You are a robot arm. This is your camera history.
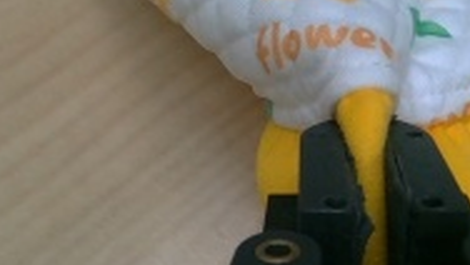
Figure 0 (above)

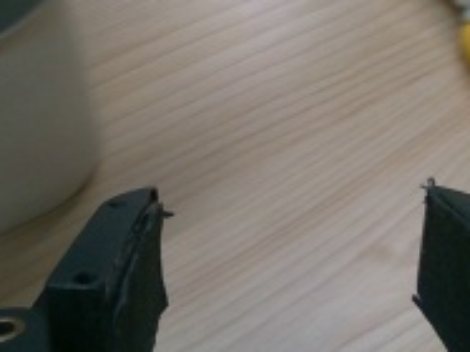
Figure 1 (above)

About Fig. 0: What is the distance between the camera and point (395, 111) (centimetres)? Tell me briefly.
Approximately 10 centimetres.
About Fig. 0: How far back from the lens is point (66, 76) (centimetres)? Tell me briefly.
I'd estimate 18 centimetres.
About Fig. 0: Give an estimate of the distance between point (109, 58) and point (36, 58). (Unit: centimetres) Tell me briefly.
Around 2 centimetres, point to point.
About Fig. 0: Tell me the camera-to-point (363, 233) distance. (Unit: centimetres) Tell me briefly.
It's roughly 8 centimetres from the lens.
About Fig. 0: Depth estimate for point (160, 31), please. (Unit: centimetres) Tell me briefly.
It's 19 centimetres away.
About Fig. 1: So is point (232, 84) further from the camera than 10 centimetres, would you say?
yes
